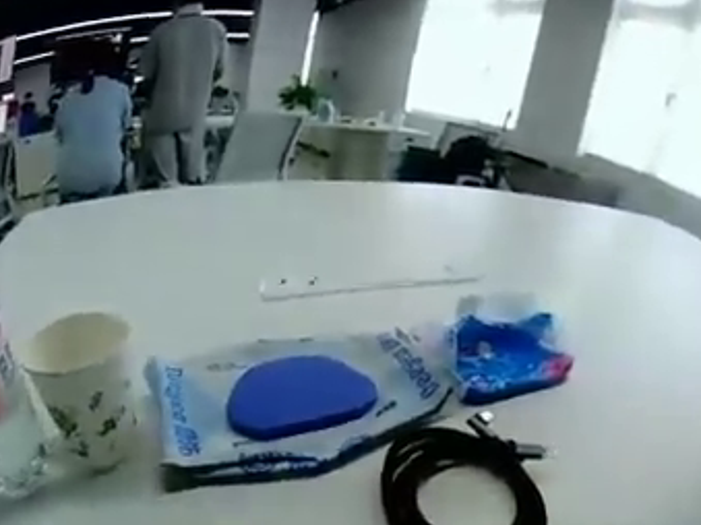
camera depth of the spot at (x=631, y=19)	219.7 centimetres
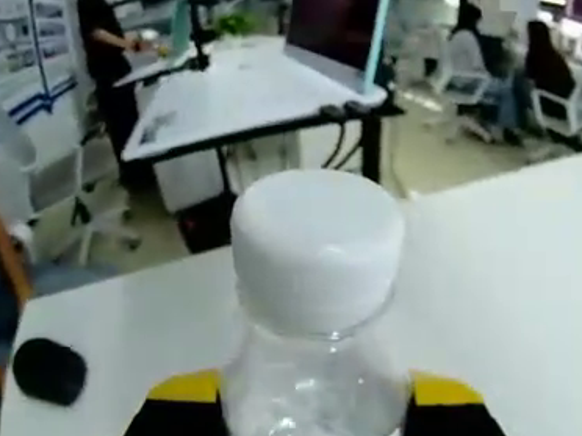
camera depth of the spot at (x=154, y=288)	32.6 centimetres
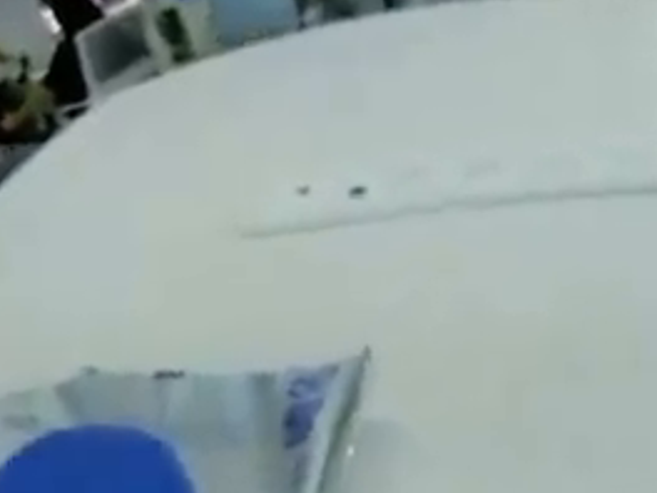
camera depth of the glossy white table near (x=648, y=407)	13.5 centimetres
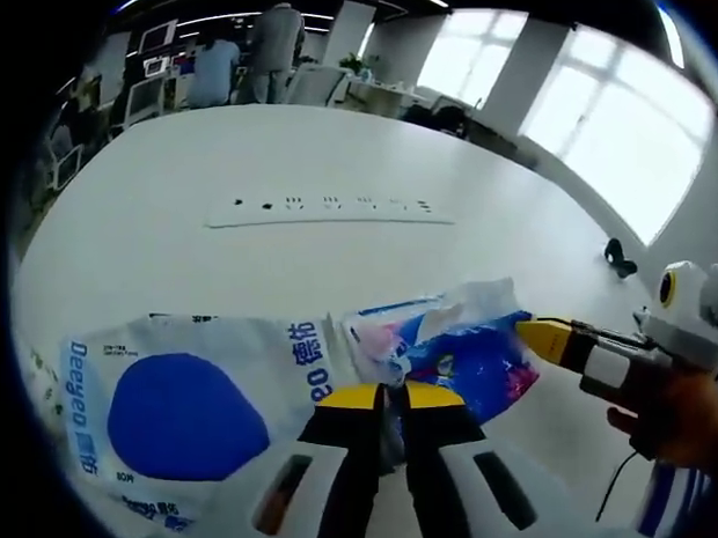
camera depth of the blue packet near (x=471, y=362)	13.5 centimetres
